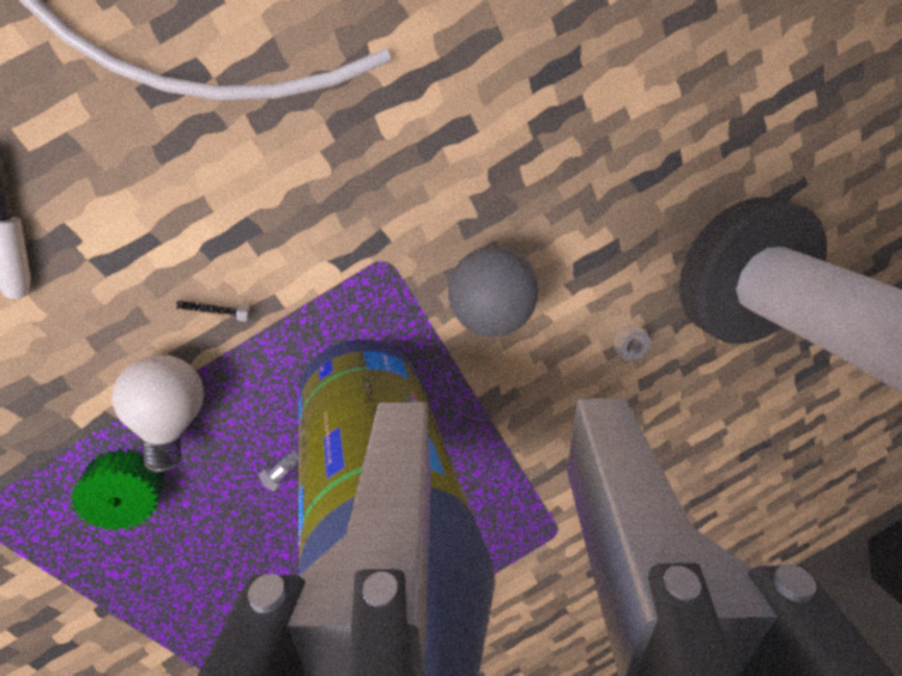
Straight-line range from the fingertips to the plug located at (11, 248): 9.1 inches.
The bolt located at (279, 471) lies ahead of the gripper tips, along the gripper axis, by 5.0 inches.
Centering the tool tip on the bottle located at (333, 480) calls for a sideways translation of 2.1 inches to the left.
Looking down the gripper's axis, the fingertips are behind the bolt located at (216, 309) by 5.7 inches.
